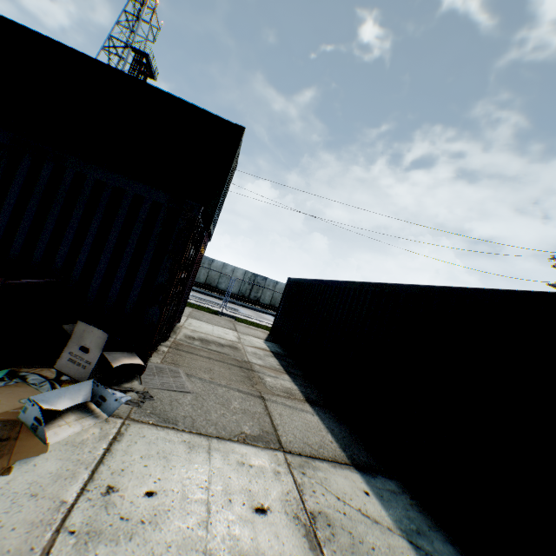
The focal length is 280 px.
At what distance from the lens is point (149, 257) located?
4633 millimetres

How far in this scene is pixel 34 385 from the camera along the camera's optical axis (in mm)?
3389

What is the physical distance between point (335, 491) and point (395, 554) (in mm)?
789

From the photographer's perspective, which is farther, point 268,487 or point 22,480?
point 268,487

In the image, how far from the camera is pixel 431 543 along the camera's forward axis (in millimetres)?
2965

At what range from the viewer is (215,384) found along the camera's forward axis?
5.27 metres

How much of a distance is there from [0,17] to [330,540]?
37.4ft

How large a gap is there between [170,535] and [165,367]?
3.48 metres

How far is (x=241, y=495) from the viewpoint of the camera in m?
2.74

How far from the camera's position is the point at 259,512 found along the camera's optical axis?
8.54 feet

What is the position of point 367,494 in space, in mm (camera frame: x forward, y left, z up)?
(3441, -1113, -2683)

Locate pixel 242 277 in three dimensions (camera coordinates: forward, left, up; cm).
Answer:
(2998, 379, 5)

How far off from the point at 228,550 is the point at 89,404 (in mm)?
2237

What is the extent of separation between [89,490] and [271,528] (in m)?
1.57

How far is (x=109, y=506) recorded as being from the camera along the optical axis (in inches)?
85.9

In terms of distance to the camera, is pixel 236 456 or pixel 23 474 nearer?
pixel 23 474

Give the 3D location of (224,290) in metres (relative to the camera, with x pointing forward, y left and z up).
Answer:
(29.56, 5.68, -1.34)

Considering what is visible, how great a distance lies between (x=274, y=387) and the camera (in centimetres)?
625

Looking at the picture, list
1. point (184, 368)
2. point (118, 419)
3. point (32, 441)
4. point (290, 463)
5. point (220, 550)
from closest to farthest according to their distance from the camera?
point (220, 550)
point (32, 441)
point (118, 419)
point (290, 463)
point (184, 368)

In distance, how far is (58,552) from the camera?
176cm

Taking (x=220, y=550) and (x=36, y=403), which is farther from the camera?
(x=36, y=403)

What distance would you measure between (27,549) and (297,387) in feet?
18.3

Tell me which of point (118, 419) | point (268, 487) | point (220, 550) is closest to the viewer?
point (220, 550)
